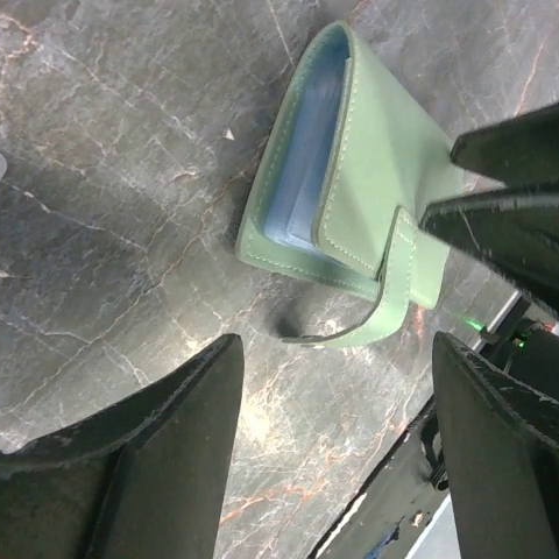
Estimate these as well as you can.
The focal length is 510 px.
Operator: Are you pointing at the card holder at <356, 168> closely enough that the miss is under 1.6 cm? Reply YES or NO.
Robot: NO
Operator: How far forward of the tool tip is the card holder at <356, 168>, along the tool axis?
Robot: 4.2 cm
